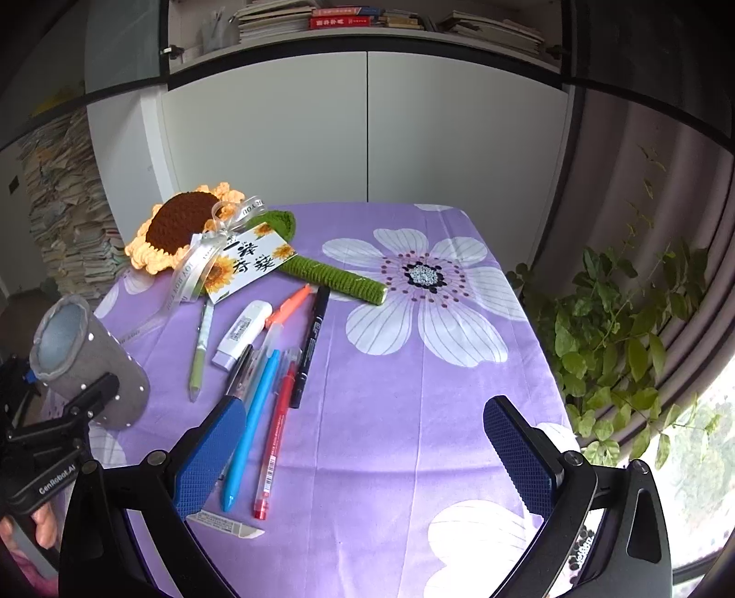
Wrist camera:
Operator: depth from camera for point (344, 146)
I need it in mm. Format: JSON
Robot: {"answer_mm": 575}
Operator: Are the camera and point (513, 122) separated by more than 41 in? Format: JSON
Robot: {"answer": false}
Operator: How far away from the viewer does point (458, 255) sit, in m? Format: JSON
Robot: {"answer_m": 0.357}
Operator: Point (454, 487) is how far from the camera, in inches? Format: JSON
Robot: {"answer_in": 6.3}
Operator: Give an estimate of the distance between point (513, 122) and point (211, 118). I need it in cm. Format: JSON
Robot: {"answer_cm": 73.6}
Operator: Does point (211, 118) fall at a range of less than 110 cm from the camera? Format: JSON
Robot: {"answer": true}
